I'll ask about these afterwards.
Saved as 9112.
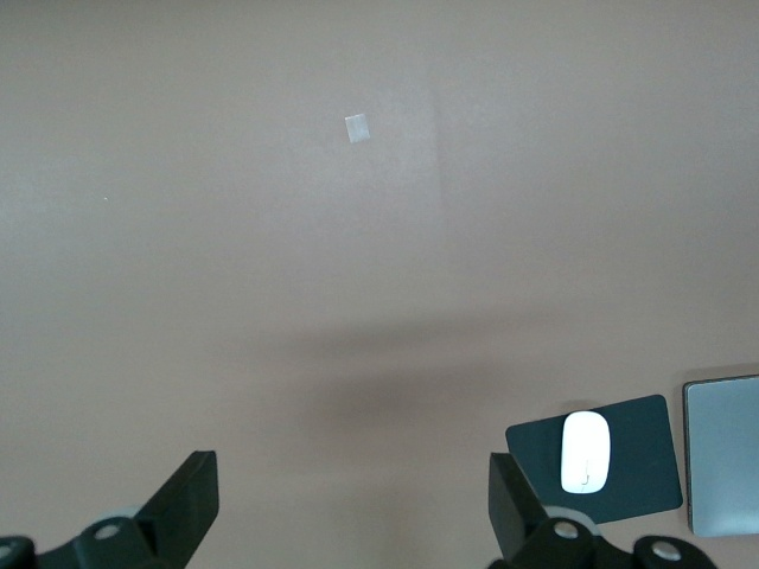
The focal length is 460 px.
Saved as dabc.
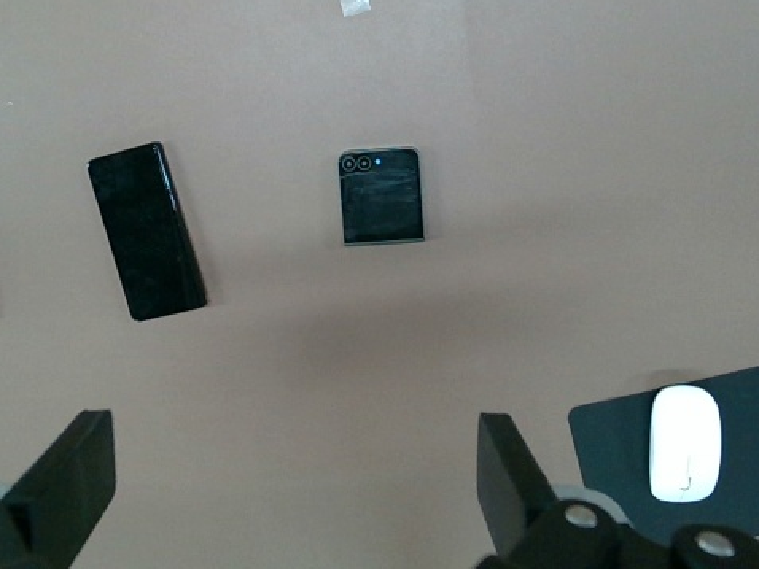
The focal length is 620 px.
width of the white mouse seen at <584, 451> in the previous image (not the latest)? Approximately 59 mm.
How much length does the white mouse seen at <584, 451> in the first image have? Approximately 108 mm.
